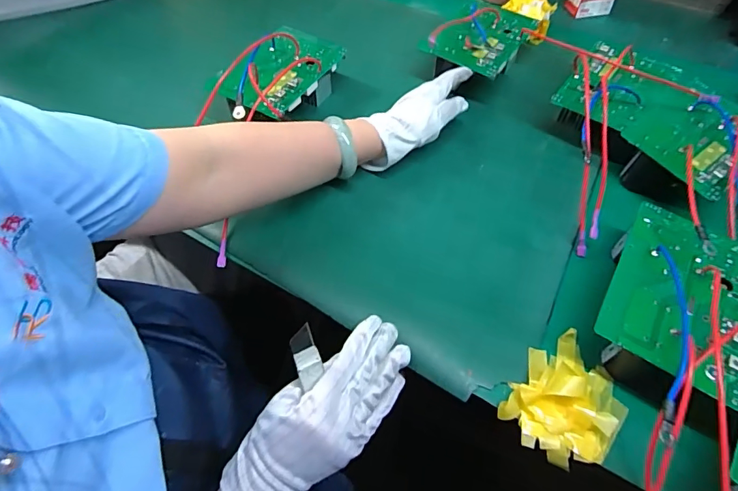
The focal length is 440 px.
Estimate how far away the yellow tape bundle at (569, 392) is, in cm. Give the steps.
Edge pixels: (528, 349), (604, 460)
True size ~ 10.9 cm
Apparent size = sqrt((604 - 528)**2 + (460 - 349)**2) = 135 px
Distance = focal length * true size / apparent size = 440 * 10.9 / 135 = 35.5 cm
